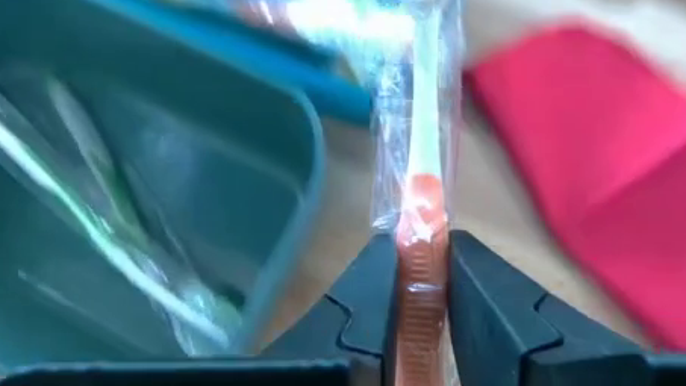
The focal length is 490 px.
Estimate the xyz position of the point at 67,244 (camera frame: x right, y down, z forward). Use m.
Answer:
(-0.136, 0.025, 0.253)

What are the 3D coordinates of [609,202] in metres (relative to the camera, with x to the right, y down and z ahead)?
(0.127, 0.004, 0.224)

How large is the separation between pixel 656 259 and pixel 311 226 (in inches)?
6.46

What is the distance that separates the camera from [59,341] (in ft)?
0.770

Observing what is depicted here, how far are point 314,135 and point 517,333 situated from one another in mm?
122

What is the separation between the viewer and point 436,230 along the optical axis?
0.312 feet

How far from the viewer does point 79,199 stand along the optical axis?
223mm

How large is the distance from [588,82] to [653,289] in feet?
0.346

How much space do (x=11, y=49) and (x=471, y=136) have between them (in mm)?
238

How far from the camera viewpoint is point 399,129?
10.2cm

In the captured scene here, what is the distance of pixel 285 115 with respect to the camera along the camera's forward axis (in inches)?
7.78

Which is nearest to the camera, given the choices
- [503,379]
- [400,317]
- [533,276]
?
[503,379]

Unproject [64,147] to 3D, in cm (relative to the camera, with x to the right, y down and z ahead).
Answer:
(-14.1, -2.4, 25.8)

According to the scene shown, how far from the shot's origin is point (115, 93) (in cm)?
26.6

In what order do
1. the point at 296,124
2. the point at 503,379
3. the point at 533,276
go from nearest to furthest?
the point at 503,379, the point at 296,124, the point at 533,276

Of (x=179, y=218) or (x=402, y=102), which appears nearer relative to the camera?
(x=402, y=102)

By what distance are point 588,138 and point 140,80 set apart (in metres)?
0.226

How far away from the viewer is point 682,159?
224 mm

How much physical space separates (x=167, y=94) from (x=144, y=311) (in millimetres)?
106

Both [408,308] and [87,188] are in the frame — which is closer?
[408,308]

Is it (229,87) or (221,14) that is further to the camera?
(221,14)

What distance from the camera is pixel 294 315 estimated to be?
23.7 centimetres

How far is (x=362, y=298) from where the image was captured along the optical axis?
2.88 inches
